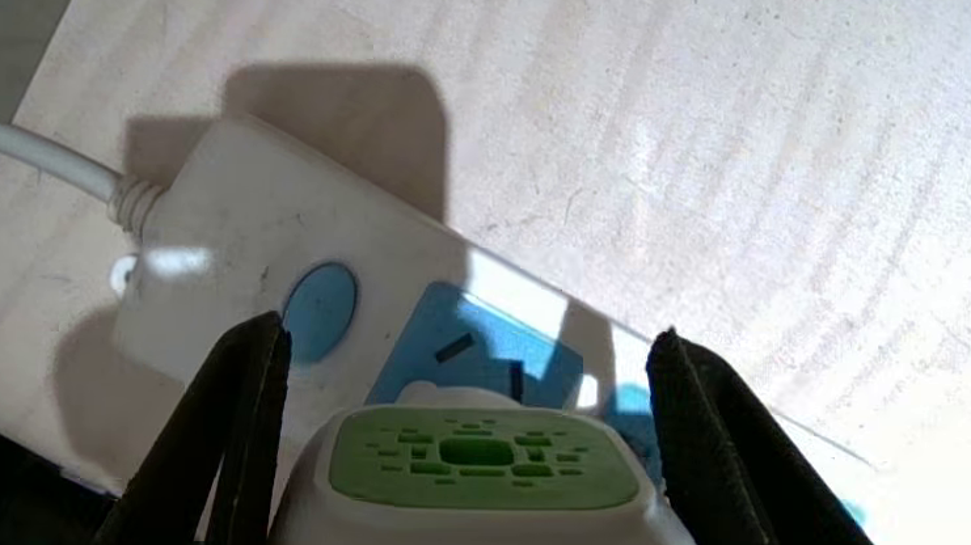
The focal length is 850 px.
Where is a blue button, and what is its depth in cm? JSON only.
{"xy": [321, 303], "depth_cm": 16.5}
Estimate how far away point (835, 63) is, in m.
0.187
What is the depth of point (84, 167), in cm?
18.5
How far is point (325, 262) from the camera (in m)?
0.166
